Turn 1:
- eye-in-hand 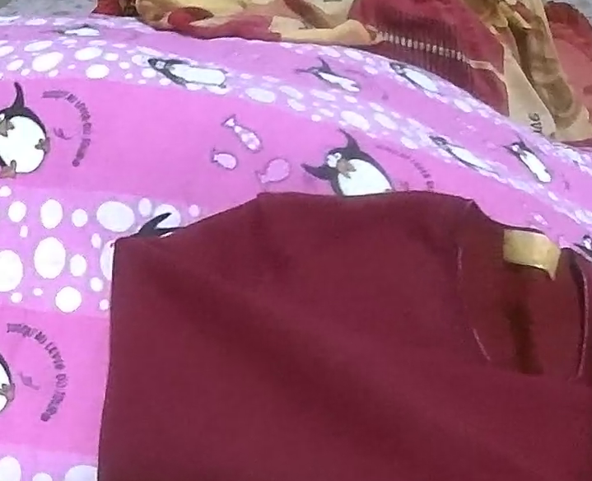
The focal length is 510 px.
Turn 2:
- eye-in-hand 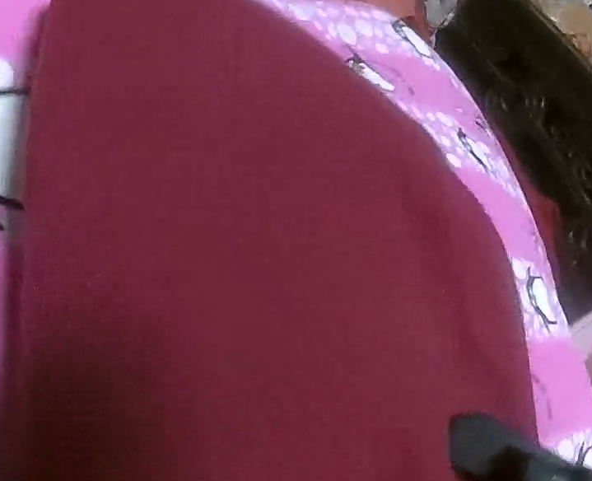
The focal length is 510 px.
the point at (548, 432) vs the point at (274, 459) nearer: The point at (274, 459)
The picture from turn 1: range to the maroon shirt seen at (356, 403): 0.206 metres
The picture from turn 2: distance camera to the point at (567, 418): 0.324 metres
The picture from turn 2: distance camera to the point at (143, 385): 0.090 metres
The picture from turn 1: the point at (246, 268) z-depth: 0.242 metres
